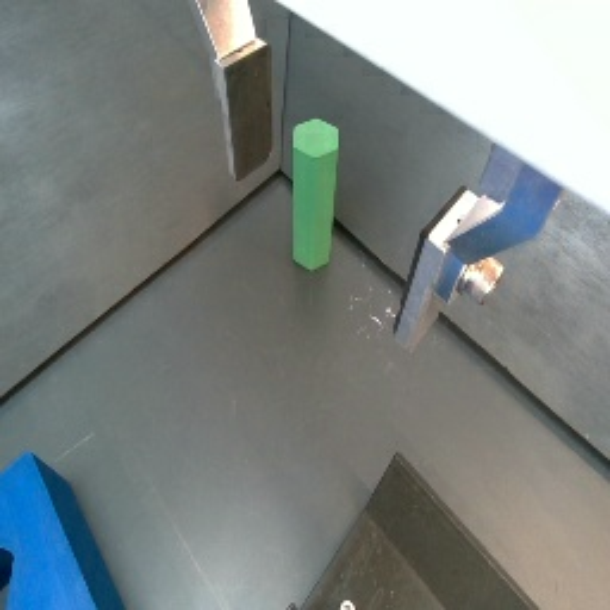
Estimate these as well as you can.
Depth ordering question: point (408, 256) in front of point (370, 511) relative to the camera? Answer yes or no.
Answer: No
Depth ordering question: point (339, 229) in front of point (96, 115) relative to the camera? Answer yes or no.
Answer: No
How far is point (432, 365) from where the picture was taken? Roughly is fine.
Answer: 324 millimetres
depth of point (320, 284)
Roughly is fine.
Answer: 365 millimetres
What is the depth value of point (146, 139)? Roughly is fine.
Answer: 352 millimetres
